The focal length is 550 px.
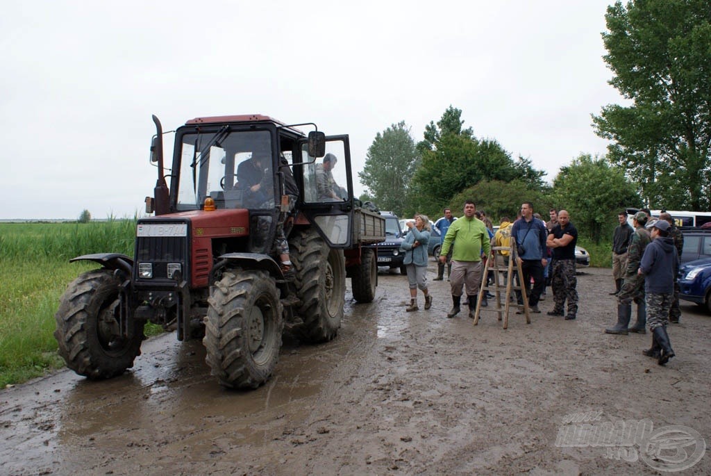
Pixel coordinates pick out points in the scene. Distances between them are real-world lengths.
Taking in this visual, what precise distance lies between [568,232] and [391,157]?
55966mm

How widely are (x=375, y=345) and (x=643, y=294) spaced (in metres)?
4.18

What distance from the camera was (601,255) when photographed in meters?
22.4

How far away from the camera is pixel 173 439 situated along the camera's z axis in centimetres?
423

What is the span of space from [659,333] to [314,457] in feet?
15.6

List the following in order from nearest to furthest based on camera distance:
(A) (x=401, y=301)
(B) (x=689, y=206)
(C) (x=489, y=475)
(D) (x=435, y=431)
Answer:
(C) (x=489, y=475) → (D) (x=435, y=431) → (A) (x=401, y=301) → (B) (x=689, y=206)

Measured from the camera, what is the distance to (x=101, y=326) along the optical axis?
556cm

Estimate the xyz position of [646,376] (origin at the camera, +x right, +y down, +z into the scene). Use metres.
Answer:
(3.18, 1.52, 5.99)

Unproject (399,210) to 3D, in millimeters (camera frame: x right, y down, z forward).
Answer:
(5089, -3206, 63250)

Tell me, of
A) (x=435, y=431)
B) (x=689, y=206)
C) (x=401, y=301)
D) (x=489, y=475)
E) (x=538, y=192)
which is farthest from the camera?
(x=538, y=192)

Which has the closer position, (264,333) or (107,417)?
(107,417)

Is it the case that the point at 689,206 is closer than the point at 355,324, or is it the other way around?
the point at 355,324

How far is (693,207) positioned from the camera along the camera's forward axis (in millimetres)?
24875

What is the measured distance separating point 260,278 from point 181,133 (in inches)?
96.8

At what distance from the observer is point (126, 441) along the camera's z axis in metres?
4.20

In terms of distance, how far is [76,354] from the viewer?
17.6 ft

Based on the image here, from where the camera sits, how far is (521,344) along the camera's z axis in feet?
24.9

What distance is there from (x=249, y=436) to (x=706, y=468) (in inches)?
129

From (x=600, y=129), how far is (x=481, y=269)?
67.9 ft

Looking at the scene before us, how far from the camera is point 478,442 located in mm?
4168

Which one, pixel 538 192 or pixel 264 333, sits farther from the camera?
pixel 538 192

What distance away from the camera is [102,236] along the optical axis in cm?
1432

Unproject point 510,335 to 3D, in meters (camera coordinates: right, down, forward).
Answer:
(2.33, 1.46, 8.23)
